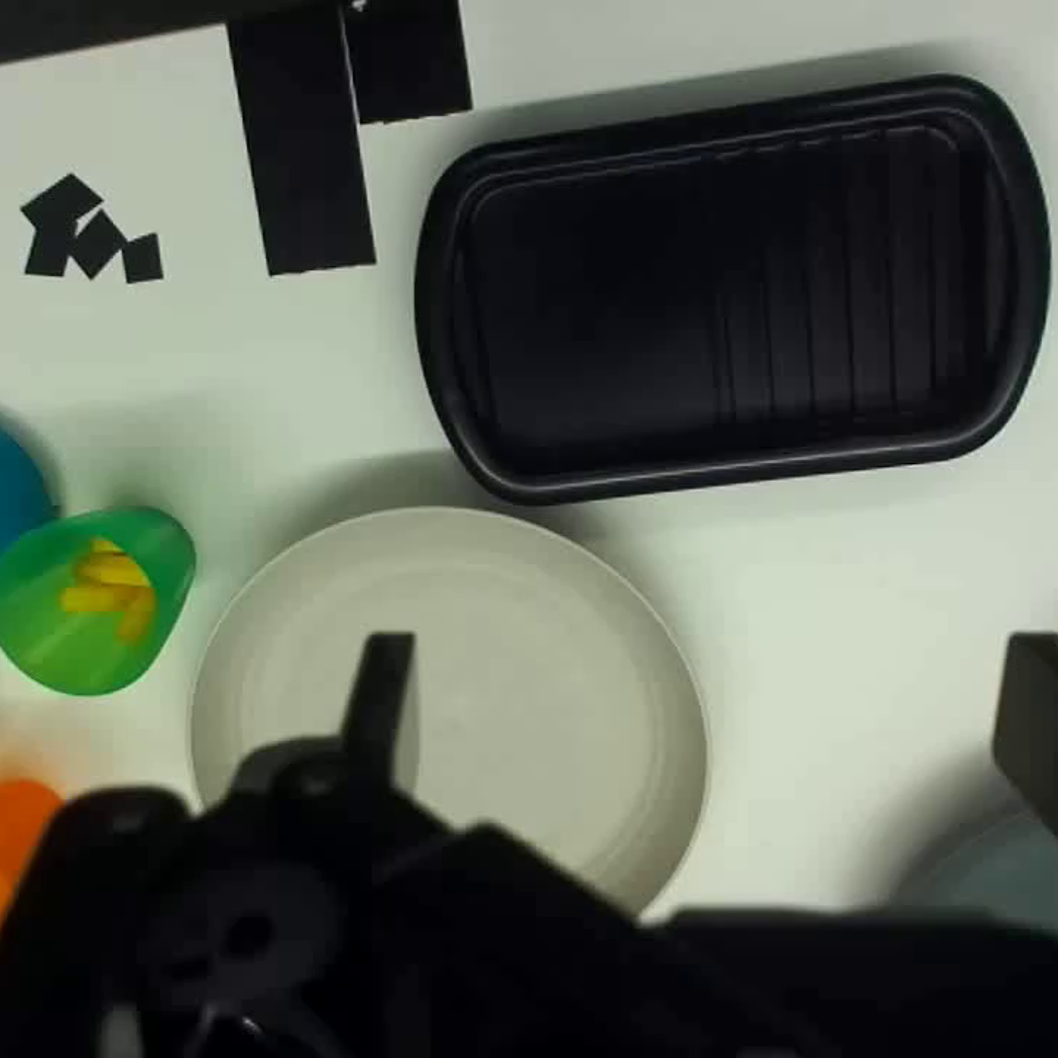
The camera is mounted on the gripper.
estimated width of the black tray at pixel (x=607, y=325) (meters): 0.16
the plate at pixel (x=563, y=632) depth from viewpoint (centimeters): 51
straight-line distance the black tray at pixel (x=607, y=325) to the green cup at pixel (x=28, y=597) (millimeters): 277
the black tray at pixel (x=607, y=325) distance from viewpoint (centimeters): 47
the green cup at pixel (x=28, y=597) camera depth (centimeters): 46
